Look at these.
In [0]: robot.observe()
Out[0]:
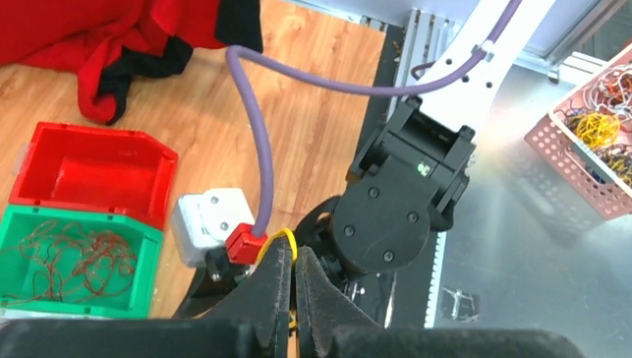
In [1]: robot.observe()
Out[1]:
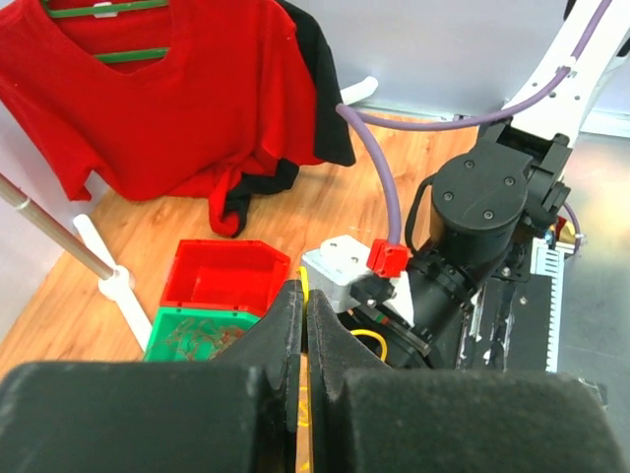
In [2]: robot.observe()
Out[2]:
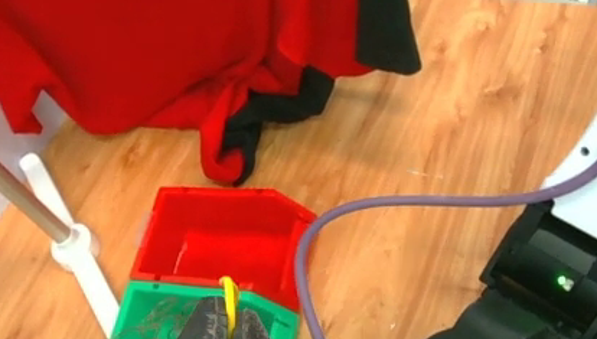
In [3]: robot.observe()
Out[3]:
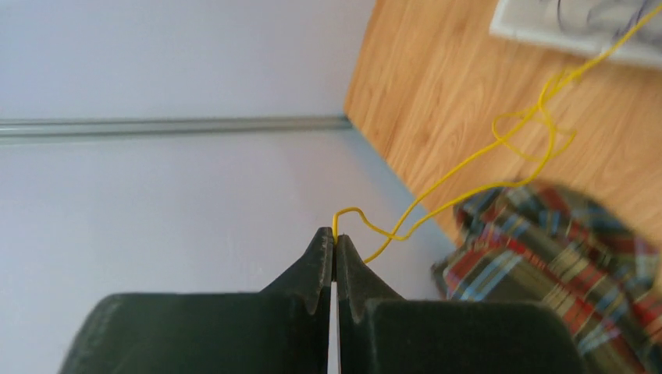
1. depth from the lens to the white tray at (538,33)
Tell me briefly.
It's roughly 34.8 cm from the lens.
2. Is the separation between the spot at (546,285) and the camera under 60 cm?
Yes.
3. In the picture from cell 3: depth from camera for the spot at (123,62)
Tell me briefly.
Roughly 57.2 cm from the viewpoint.
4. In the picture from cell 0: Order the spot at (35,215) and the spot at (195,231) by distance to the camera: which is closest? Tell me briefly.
That's the spot at (195,231).
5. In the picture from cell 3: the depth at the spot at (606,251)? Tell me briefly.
Close to 36.4 cm.
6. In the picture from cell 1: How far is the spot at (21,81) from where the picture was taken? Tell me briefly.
The depth is 56.1 cm.
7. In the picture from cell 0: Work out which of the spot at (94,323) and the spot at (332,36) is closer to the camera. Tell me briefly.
The spot at (94,323).
